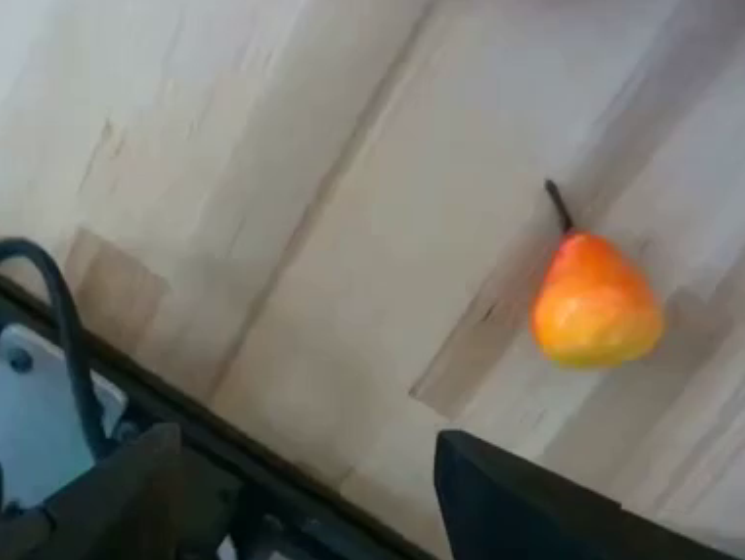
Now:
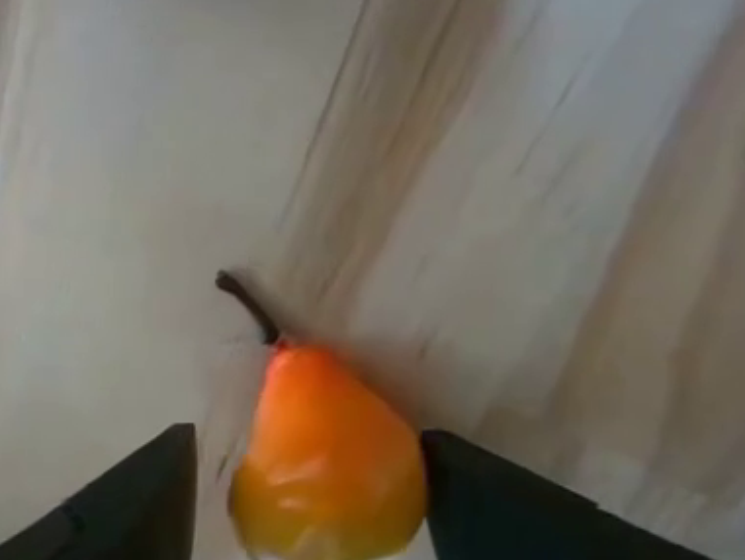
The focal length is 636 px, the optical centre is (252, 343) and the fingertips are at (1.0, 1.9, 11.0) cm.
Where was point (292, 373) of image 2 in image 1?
[586, 246]
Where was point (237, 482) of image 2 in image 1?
[535, 309]
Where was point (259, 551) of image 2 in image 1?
[554, 345]
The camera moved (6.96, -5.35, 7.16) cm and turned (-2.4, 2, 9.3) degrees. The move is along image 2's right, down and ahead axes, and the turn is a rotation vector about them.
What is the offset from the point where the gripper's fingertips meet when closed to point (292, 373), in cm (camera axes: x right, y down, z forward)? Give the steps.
Match in image 1: (586, 246)
Lens distortion: small
Without the rotation = (586, 246) rotated by (2.4, -2, -9.3) degrees = (539, 170)
Shift in x = 539 - 292 = 247 px
Pixels from centre = 539 - 252 = 287 px
Depth = (focal length * move right - pixels from centre * move ahead) / shift = (636 * 6.96 - 287 * 7.16) / 247 = (4426.56 - 2054.92) / 247 = 2371.64 / 247 = 9.6 cm
Right of the camera = (x - centre x) * depth / focal length = (292 - 252) * 9.6 / 636 = 0.6 cm
Down from the camera = (y - centre y) * depth / focal length = (373 - 343) * 9.6 / 636 = 0.5 cm
Offset = (right, down, depth) - fingertips = (0.6, 0.5, 9.6) - (1.0, 1.9, 11.0) = (-0.4, -1.4, -1.4) cm
Between the fingers? no
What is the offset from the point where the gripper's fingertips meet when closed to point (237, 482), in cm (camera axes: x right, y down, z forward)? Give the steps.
Match in image 1: (535, 309)
Lens distortion: small
Without the rotation = (535, 309) rotated by (2.4, -2, -9.3) degrees = (499, 240)
Shift in x = 499 - 237 = 262 px
Pixels from centre = 499 - 252 = 247 px
Depth = (focal length * move right - pixels from centre * move ahead) / shift = (636 * 6.96 - 247 * 7.16) / 262 = (4426.56 - 1768.52) / 262 = 2658.04 / 262 = 10.1 cm
Right of the camera = (x - centre x) * depth / focal length = (237 - 252) * 10.1 / 636 = -0.2 cm
Down from the camera = (y - centre y) * depth / focal length = (482 - 343) * 10.1 / 636 = 2.2 cm
Offset = (right, down, depth) - fingertips = (-0.2, 2.2, 10.1) - (1.0, 1.9, 11.0) = (-1.2, 0.3, -0.9) cm
Between the fingers? yes
